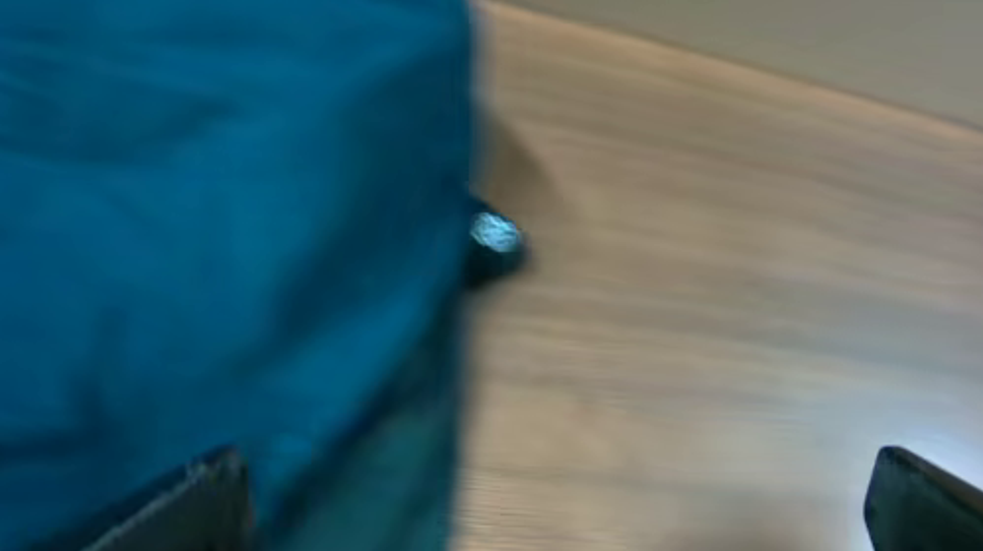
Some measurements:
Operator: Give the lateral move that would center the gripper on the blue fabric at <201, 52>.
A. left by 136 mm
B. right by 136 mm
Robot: A
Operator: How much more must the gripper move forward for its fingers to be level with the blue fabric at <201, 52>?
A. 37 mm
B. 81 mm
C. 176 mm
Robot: C
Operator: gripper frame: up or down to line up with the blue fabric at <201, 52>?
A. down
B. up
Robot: B
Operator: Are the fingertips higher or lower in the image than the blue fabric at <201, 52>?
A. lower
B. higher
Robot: A
